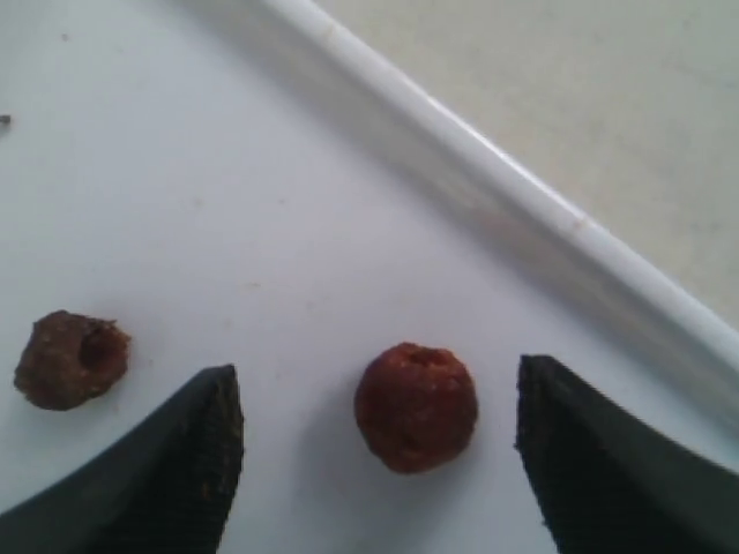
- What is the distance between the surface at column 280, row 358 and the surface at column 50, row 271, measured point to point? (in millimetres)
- Looks like 66 millimetres.
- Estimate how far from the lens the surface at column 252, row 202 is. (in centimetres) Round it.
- Close to 14 centimetres.
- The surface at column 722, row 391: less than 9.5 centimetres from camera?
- no
